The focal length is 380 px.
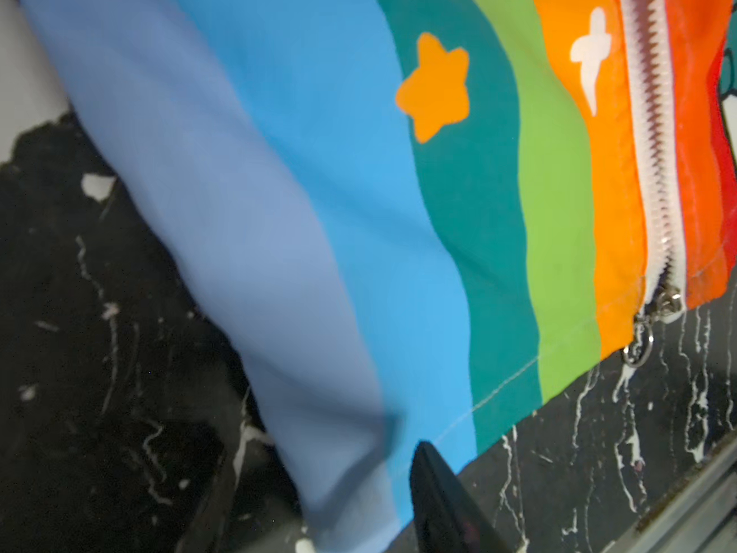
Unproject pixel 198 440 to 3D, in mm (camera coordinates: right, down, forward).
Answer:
(-43, 38, 92)

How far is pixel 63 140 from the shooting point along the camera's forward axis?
2.72 inches

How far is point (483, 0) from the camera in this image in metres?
0.103

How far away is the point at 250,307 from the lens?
81 millimetres

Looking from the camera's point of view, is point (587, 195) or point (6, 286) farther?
point (587, 195)

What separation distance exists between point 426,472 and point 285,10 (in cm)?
9.8

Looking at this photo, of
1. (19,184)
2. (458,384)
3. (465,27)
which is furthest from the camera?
(458,384)

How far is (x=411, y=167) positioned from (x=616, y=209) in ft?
0.320

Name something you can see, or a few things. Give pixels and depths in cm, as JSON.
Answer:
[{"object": "jacket", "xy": [294, 183], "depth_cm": 8.0}]

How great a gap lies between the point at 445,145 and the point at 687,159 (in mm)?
120

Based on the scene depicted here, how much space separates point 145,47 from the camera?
0.203 ft

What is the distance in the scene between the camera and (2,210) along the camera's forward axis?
0.066 meters

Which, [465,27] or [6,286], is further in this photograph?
[465,27]

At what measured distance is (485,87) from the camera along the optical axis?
0.348 feet

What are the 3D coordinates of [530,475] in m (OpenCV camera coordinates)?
(0.062, 0.072, 0.161)

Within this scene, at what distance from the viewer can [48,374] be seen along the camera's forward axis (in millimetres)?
74

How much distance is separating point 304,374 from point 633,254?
0.143 m

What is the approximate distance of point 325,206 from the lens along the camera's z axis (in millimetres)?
85
